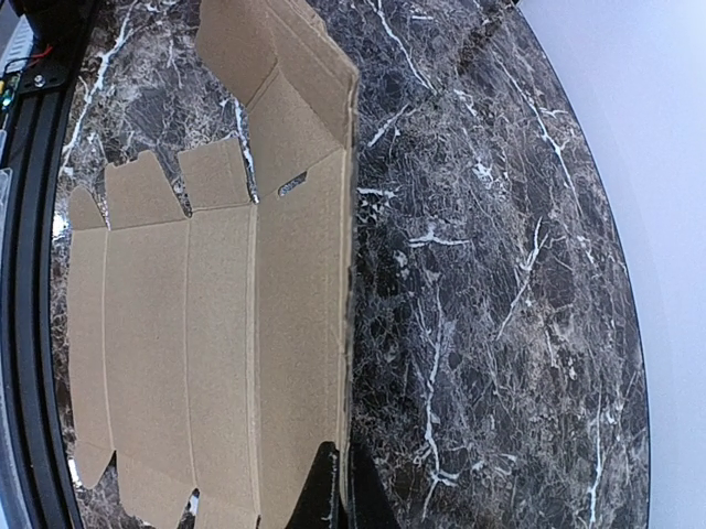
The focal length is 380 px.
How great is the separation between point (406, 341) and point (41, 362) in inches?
13.13

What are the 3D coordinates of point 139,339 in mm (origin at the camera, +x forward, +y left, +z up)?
(217, 131, -48)

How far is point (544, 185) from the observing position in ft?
1.43

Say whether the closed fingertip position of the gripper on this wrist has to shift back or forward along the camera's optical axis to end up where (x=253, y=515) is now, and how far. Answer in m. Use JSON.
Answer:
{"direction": "forward", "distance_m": 0.077}

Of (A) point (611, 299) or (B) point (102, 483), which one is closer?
(B) point (102, 483)

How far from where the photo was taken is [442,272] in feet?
1.20

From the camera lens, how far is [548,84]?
506 millimetres

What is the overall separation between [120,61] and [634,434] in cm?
82.0

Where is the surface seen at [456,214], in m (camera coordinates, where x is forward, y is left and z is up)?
(0.387, -0.121, 0.054)

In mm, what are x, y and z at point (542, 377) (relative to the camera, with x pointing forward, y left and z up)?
(367, -221, -124)

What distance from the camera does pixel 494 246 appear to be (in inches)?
15.36

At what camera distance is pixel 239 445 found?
6.99 inches

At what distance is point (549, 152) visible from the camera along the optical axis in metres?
0.46

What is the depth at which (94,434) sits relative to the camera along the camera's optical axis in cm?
23.6

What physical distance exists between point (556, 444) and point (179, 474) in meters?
0.39

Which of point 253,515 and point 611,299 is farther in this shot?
point 611,299

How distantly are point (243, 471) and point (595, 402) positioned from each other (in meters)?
0.43

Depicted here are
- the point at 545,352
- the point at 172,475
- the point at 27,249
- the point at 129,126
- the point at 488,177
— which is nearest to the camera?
the point at 172,475

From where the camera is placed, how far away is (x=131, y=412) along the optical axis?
0.22 metres

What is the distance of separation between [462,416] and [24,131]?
1.776 ft

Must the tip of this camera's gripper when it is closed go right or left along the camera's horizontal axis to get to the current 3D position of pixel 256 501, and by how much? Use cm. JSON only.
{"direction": "left", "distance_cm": 4.6}

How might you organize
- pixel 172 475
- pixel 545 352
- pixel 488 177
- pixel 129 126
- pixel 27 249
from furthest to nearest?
pixel 488 177, pixel 545 352, pixel 129 126, pixel 27 249, pixel 172 475

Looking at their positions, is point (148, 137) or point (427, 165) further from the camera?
point (427, 165)

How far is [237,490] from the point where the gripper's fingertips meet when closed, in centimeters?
12.3

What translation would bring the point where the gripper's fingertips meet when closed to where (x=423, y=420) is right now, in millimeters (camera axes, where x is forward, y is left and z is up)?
(230, -74, -91)

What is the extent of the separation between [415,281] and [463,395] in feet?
0.40

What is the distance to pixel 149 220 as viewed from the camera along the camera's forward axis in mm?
221
